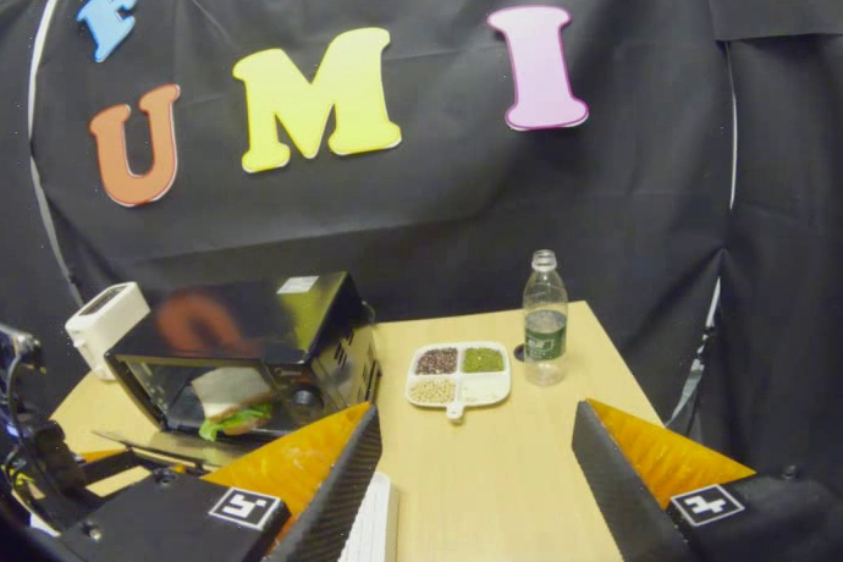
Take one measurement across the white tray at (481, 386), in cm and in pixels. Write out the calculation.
Actual size ≈ 15.5 cm
Edge pixels: (407, 381), (510, 381)
Size in pixels = 510 - 407 = 103 px
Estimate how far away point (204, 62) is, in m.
0.640
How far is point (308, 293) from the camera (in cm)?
49.6
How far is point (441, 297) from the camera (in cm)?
83.8
